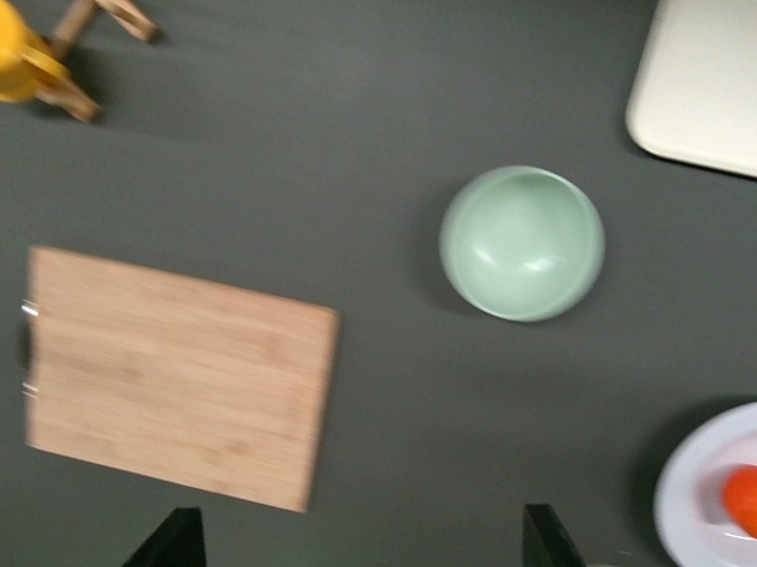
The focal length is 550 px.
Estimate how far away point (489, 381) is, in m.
0.575
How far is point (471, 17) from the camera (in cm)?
49.7
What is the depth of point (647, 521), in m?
0.595
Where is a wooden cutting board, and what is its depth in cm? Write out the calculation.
Position in the image: (177, 378)
Edges: (33, 348), (323, 411)
Apparent size = sqrt((323 - 33)^2 + (411 - 348)^2) = 297 px
Physical size: about 33.5 cm
Depth = focal length * physical size / apparent size = 550 * 33.5 / 297 = 62.0 cm
